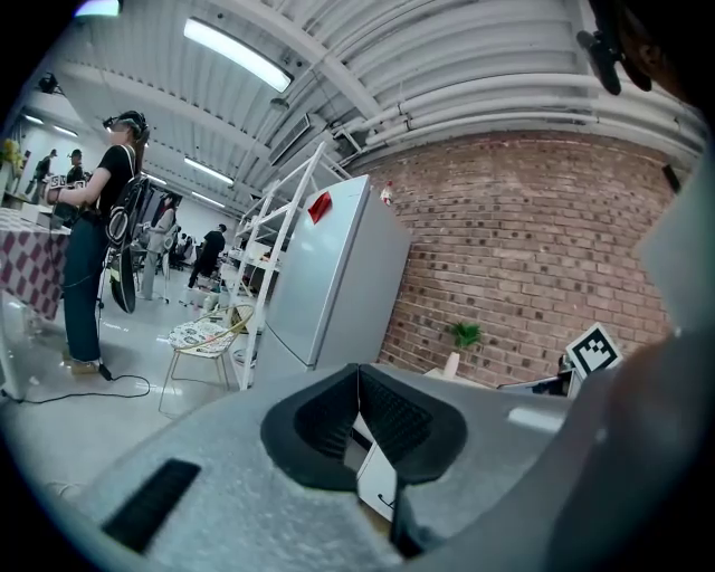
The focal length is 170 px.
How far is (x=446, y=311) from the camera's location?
89.2 cm

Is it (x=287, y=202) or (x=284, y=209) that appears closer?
(x=284, y=209)

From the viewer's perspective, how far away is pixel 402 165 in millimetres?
1423

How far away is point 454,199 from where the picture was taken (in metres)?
1.019

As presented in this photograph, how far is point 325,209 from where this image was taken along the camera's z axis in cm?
79.3

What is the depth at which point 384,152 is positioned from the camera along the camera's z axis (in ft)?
5.358

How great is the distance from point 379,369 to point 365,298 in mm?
714

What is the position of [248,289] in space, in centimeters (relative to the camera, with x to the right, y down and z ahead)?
(-125.2, 9.5, 171.5)

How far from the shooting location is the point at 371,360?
950 mm

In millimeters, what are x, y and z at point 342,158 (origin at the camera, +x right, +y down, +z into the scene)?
(-207, -1568, 1850)

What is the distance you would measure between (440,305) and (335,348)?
2.086ft

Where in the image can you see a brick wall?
(525,246)

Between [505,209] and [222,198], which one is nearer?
[505,209]

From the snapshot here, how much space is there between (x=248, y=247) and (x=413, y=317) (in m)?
1.792

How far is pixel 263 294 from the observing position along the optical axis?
3.093 feet

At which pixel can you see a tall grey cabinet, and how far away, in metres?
(335, 279), 0.643 metres

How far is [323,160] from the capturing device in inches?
43.56

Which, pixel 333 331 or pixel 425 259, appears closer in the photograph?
pixel 333 331

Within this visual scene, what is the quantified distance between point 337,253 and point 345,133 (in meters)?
1.664
